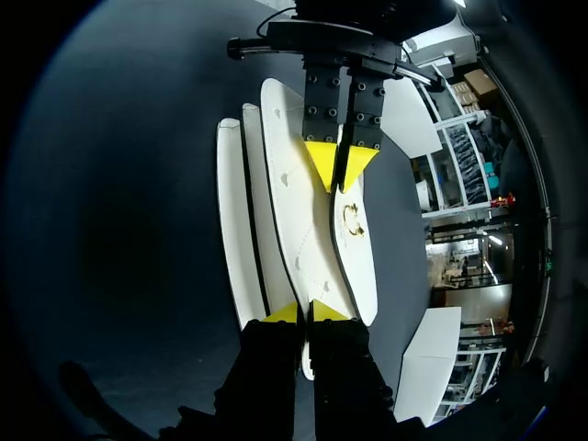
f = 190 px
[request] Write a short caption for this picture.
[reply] Yellow-tipped grippers at work on a white item on a dark surface.
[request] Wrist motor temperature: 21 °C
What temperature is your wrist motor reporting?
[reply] My wrist motor is reporting 21 °C.
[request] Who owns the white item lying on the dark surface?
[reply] I can't tell who owns it from a photo.
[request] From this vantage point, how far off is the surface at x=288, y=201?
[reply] 10.8 centimeters.
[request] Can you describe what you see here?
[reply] A fisheye view shows two black grippers with yellow tips at a white, dark-edged item with a gold-coloured fitting, on a dark surface, with storage shelves off to the right.
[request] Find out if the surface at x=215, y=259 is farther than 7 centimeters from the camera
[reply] Yes.
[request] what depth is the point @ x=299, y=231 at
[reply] 11.2 centimeters.
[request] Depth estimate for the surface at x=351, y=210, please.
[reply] 15.8 centimeters.
